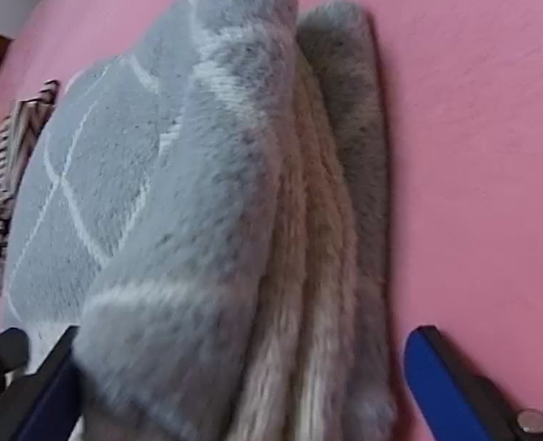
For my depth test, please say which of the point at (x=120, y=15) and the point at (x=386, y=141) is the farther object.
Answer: The point at (x=120, y=15)
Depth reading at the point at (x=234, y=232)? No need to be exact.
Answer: 0.10 m
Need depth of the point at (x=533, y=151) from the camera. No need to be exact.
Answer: 0.09 m
